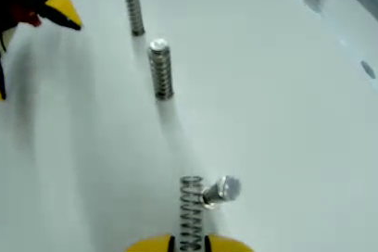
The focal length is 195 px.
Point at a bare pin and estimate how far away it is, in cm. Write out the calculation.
Pixel: (219, 190)
Edges: (219, 179), (223, 202)
Apparent size = √((223 - 219)² + (202 - 179)²) = 23 px
Actual size ≈ 1.0 cm
Depth = focal length · actual size / apparent size = 195 · 1.0 / 23 = 8.5 cm
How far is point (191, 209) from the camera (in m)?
0.131
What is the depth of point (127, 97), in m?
0.161
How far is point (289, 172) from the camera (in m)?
0.145
